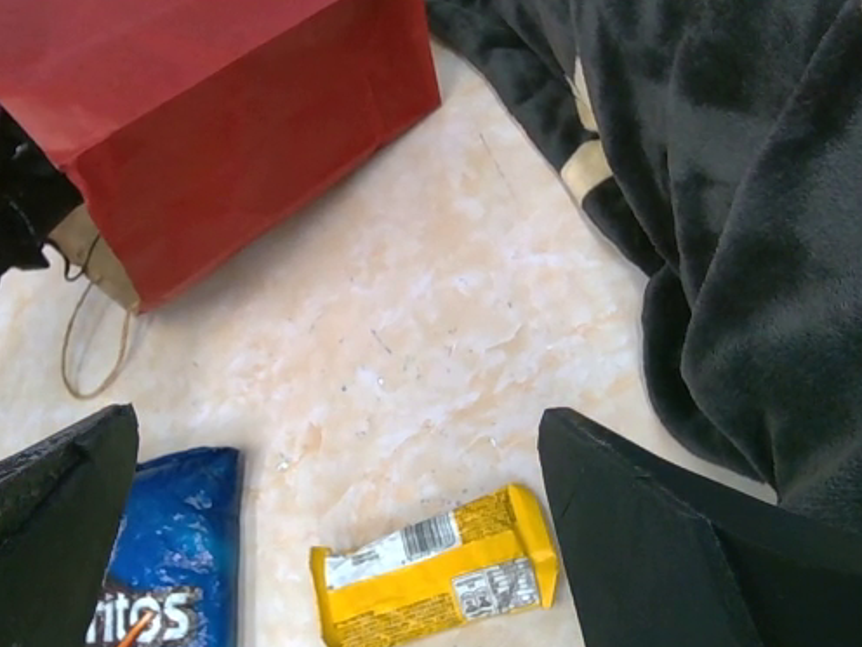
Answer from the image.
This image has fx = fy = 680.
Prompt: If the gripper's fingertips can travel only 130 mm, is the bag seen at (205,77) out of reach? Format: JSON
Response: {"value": true}

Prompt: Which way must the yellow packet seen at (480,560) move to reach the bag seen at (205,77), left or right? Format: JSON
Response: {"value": "left"}

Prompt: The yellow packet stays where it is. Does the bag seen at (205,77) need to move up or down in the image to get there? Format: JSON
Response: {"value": "down"}

